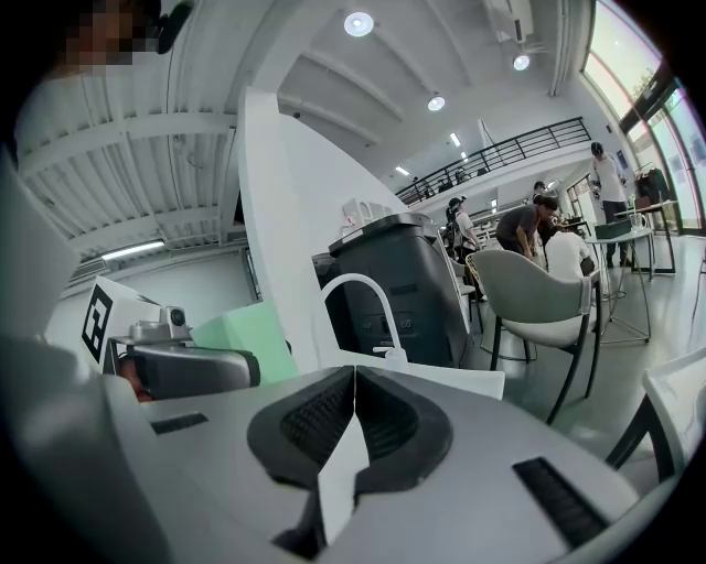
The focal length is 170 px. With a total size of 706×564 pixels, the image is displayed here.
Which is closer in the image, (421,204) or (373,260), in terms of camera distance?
(373,260)

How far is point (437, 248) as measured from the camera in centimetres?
76.1

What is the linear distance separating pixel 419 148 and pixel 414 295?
6276 mm

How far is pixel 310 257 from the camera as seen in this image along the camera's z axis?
796mm

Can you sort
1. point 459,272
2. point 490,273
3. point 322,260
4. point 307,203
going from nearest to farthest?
point 490,273
point 322,260
point 459,272
point 307,203

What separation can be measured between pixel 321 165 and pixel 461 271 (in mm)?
2334

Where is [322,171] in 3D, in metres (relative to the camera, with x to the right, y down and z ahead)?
(-0.464, -1.608, 2.125)

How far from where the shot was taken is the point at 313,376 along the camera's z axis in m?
0.088

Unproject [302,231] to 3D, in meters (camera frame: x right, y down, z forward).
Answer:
(-0.259, -0.251, 0.789)

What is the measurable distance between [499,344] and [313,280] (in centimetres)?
103.5

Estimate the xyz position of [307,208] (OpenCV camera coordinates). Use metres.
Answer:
(-0.568, -0.880, 1.854)

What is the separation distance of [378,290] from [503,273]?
1.378ft

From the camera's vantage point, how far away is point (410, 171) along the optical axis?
17.882 feet

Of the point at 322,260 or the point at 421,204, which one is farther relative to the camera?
the point at 421,204

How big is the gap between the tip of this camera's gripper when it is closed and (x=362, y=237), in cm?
67.3

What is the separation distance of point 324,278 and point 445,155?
6319 millimetres

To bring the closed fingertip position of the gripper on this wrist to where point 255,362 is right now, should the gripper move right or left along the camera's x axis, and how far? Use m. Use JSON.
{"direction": "left", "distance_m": 0.048}

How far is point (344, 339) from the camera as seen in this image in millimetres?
1070

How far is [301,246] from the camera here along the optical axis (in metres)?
0.774

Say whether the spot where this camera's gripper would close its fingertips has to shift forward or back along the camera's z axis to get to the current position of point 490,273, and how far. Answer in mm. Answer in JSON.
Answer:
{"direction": "forward", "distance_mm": 372}

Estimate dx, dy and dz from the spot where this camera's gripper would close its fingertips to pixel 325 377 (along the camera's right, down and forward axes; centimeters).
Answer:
(-1.0, 0.2, -1.9)

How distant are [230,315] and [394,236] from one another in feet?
2.271

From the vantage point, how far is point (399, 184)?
18.894 feet

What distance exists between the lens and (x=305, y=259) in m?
0.775

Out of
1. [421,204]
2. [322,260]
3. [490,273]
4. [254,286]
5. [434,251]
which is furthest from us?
[421,204]

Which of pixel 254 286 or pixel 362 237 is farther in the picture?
pixel 254 286

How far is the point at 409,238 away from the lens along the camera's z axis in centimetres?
67.5
